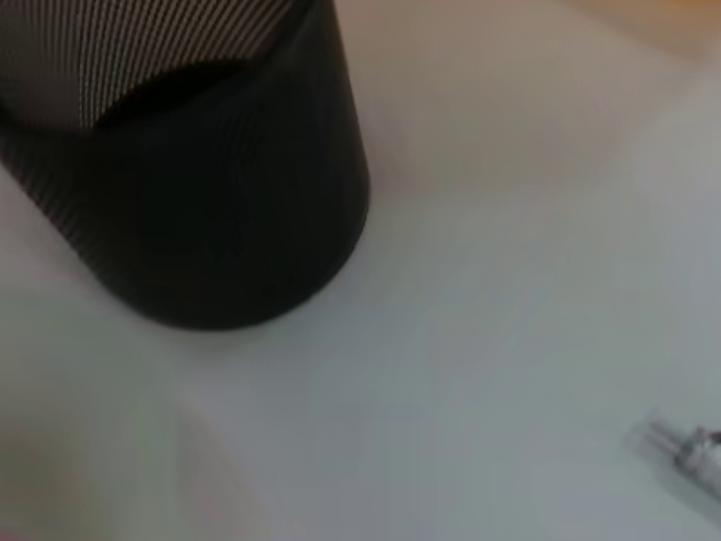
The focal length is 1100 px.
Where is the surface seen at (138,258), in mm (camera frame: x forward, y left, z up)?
(251, 49, 3)

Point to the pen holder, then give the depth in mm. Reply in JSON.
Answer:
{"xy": [138, 75], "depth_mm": 295}

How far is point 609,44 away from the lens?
0.314m

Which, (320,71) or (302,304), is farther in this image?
(302,304)

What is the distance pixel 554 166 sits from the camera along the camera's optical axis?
0.301 metres

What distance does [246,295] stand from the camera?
274 millimetres

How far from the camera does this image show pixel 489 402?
0.910ft

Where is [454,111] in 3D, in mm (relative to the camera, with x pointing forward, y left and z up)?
(311, -27, 45)

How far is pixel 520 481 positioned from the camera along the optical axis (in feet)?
0.882

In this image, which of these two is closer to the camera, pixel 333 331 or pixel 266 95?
pixel 266 95

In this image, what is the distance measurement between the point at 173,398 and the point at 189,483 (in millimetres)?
23

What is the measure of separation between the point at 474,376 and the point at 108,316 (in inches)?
3.85

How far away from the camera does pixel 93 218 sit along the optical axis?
233 mm

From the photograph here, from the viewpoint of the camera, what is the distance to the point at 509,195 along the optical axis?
0.299 meters

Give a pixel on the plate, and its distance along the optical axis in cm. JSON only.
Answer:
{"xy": [28, 438], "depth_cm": 28.5}

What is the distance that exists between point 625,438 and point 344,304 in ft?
0.262

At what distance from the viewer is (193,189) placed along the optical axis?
8.78 inches

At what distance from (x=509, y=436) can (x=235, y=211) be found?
3.58 inches
